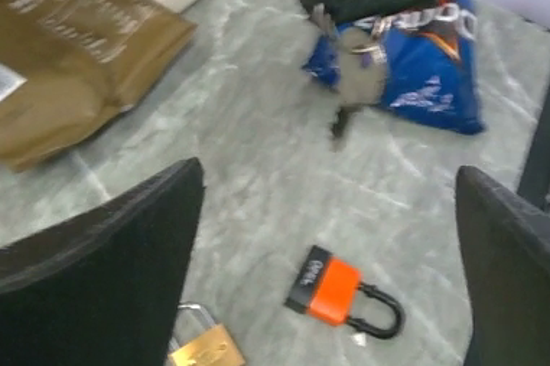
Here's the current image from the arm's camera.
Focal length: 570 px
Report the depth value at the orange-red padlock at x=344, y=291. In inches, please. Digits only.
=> 15.4
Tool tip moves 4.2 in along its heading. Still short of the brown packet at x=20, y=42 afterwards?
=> Yes.
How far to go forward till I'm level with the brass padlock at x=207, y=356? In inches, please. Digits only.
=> 0.9
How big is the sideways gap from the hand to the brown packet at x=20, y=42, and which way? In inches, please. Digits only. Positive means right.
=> -9.6
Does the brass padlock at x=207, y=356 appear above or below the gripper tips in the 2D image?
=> Below.
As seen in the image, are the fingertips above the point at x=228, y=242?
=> Yes.
